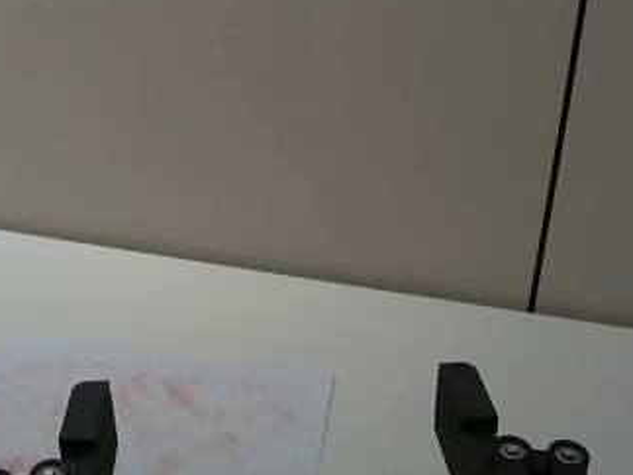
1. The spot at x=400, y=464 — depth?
It's about 16in away.
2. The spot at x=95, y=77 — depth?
It's about 21in away.
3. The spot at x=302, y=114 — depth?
It's about 20in away.
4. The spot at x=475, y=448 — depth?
It's about 6in away.
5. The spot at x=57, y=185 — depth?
It's about 23in away.
